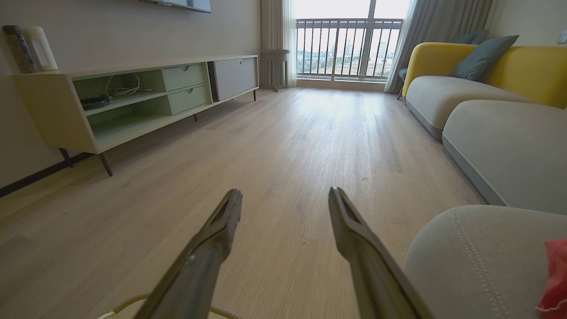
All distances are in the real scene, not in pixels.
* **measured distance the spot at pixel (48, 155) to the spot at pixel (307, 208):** 4.7 ft
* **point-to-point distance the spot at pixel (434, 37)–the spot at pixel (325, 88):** 5.1 ft
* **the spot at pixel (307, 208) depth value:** 3.0 ft
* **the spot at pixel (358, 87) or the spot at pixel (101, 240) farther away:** the spot at pixel (358, 87)
